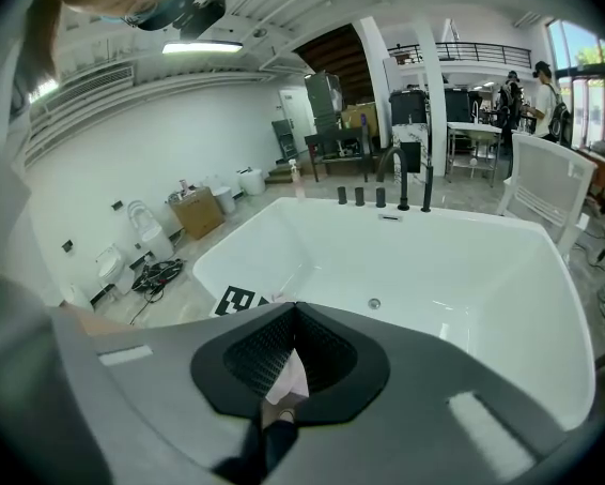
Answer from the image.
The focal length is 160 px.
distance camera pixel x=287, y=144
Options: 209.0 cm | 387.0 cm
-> 387.0 cm
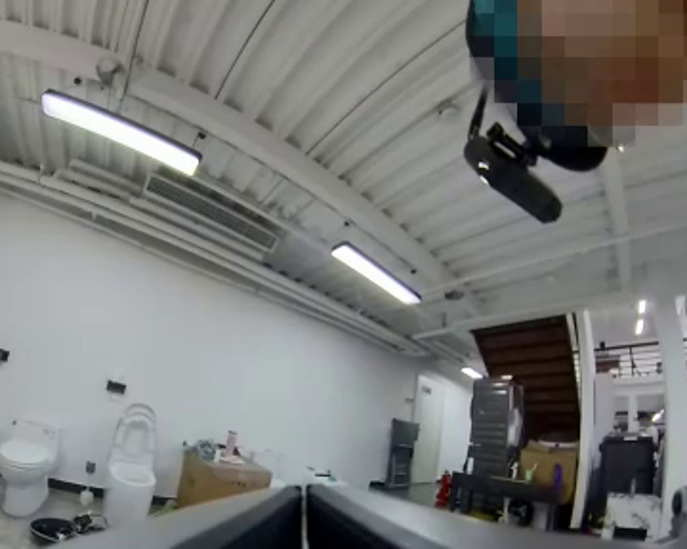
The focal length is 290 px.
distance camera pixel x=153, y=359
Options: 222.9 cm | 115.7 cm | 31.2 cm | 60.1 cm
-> 222.9 cm
